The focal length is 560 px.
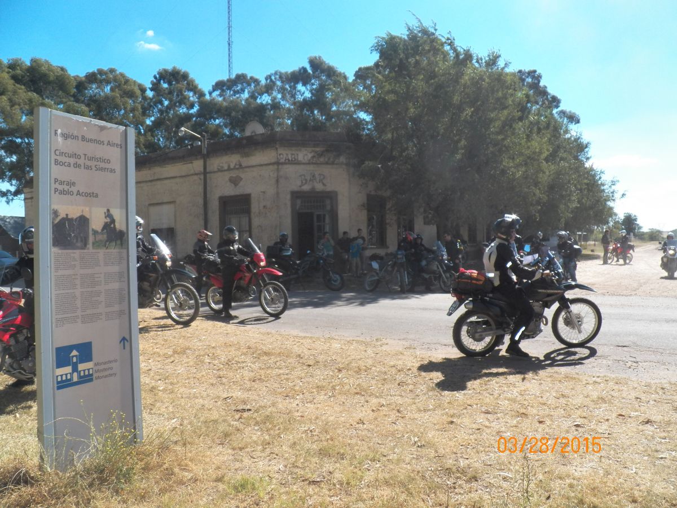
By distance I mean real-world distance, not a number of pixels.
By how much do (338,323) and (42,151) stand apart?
23.7ft

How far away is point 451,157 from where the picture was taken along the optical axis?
18.3 meters

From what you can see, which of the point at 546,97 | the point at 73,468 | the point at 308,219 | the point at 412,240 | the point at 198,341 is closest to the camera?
the point at 73,468

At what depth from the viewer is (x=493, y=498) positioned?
10.6 ft

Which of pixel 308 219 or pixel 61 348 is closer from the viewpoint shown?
pixel 61 348

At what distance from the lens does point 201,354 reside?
7.02 metres

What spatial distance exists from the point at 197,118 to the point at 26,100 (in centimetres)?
1579

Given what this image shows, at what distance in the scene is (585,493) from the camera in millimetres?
3213

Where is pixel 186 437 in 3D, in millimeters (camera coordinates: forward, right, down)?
(4254, -1164, 1401)

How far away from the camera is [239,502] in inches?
130

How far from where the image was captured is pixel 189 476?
3609mm

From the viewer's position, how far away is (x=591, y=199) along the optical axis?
113 feet

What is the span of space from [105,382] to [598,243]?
7714 cm

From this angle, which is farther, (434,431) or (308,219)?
(308,219)

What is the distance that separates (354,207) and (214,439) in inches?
667

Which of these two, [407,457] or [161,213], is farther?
[161,213]

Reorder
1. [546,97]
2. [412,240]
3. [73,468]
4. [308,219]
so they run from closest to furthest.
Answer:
[73,468] < [412,240] < [308,219] < [546,97]

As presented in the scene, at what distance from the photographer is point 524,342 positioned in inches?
307

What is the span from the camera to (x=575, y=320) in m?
7.20

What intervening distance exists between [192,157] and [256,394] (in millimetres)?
18729

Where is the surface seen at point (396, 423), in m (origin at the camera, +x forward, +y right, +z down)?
(4.50, 0.47, 1.37)

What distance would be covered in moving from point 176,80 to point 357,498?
44.2 m

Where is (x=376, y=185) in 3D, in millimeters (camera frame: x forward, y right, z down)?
(20562, 1388, -2536)
